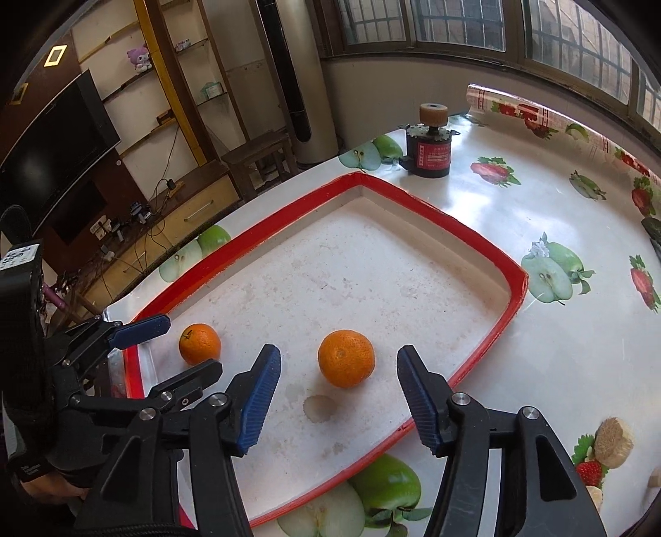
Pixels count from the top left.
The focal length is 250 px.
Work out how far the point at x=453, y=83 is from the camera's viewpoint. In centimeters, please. 92.0
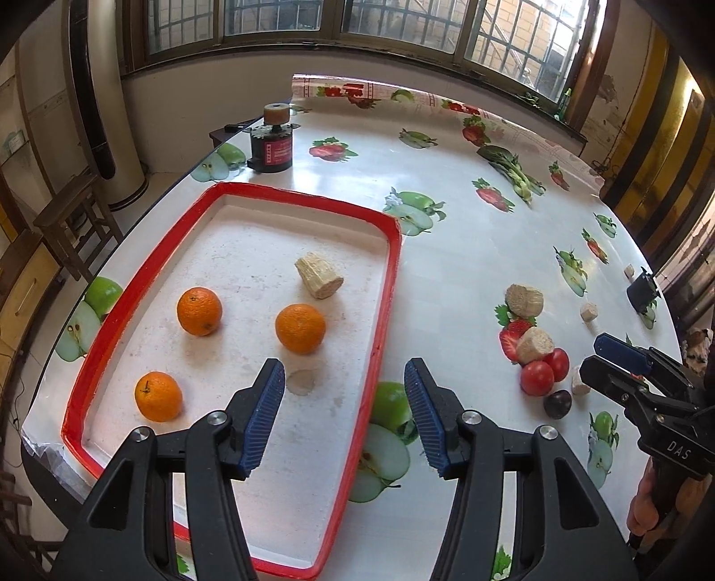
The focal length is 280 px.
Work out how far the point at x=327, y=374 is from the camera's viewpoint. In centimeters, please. 19.3
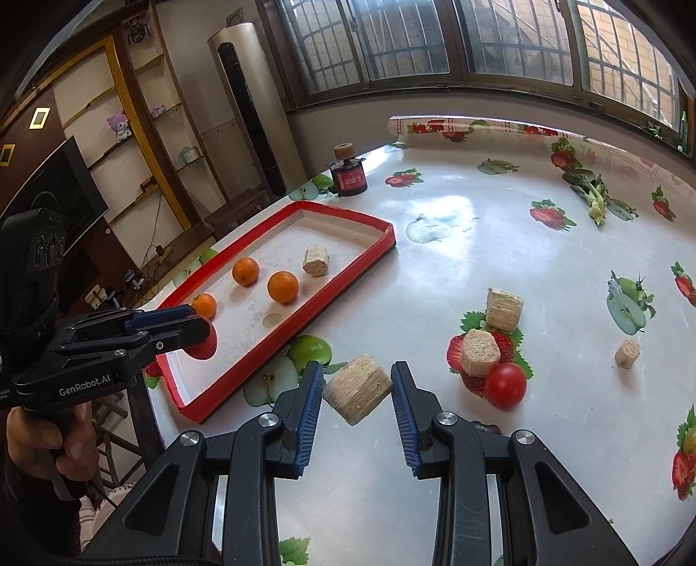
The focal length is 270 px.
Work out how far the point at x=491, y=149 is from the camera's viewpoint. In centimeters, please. 47.5
